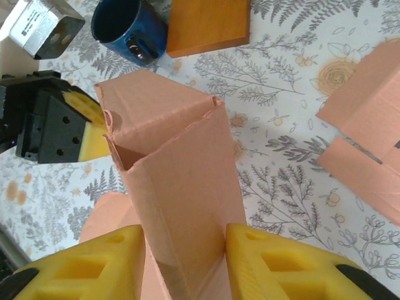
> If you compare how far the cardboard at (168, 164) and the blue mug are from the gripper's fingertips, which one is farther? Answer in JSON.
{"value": "blue mug"}
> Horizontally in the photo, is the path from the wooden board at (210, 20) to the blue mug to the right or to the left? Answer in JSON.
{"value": "left"}
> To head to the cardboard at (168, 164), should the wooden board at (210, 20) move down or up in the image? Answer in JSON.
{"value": "down"}
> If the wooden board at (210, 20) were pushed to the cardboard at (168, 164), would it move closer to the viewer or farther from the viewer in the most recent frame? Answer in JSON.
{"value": "closer"}
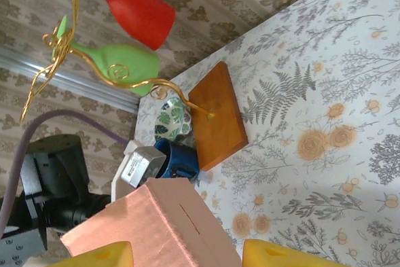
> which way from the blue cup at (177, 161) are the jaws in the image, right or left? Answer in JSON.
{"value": "right"}
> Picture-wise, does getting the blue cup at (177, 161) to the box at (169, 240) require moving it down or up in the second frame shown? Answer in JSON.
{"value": "down"}
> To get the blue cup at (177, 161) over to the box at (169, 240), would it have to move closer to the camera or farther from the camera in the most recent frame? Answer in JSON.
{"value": "closer"}
